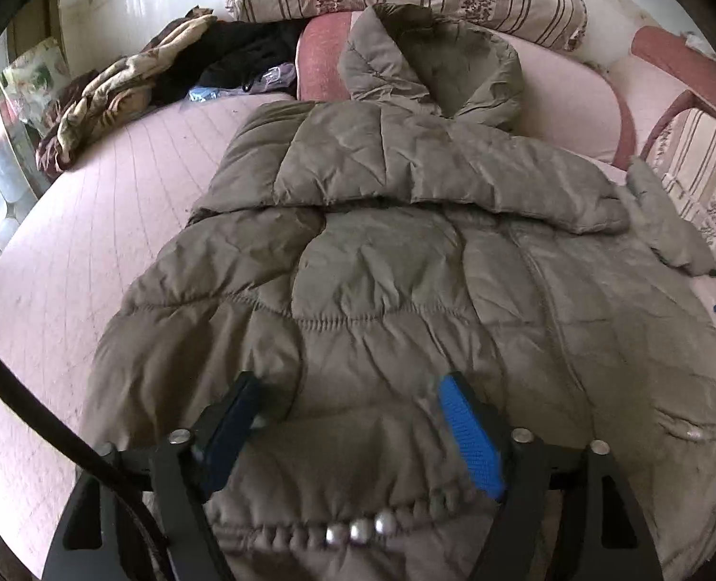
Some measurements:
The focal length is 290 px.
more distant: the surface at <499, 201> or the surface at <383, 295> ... The surface at <499, 201>
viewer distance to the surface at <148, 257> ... 204 millimetres
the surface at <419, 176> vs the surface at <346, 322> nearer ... The surface at <346, 322>
